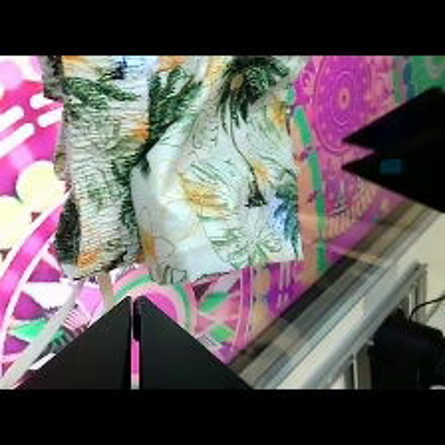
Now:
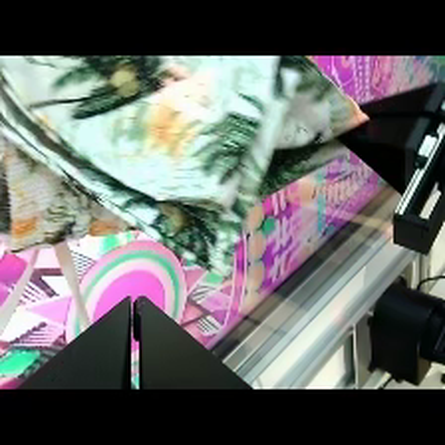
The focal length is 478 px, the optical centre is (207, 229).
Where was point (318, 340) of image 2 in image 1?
[320, 369]
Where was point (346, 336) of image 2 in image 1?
[347, 365]
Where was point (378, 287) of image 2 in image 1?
[376, 317]
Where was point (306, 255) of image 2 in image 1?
[308, 284]
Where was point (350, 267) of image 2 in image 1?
[349, 297]
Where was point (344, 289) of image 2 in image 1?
[344, 318]
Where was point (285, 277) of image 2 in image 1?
[288, 303]
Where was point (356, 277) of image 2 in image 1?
[355, 307]
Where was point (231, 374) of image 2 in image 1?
on the gripper
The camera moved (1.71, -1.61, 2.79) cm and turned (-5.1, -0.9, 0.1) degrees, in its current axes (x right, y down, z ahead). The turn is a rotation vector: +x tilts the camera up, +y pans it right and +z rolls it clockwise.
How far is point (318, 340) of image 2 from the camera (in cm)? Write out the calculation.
In image 1: (320, 369)
Lens distortion: small
Corrected for the turn = (320, 369) rotated by (5.1, 0.9, -0.1) degrees = (326, 324)
Shift in y = 324 - 340 = -16 px
Pixels from centre = 324 - 229 = 95 px
Depth = (focal length * move down - pixels from centre * move ahead) / shift = (478 * (-1.61) - 95 * 2.79) / (-16) = (-769.58 - 265.05) / (-16) = -1034.63 / (-16) = 64.7 cm
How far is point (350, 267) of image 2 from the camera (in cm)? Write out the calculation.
In image 1: (349, 297)
Lens distortion: small
Corrected for the turn = (349, 297) rotated by (5.1, 0.9, -0.1) degrees = (356, 254)
Shift in y = 254 - 267 = -13 px
Pixels from centre = 254 - 229 = 25 px
Depth = (focal length * move down - pixels from centre * move ahead) / shift = (478 * (-1.61) - 25 * 2.79) / (-13) = (-769.58 - 69.75) / (-13) = -839.33 / (-13) = 64.6 cm
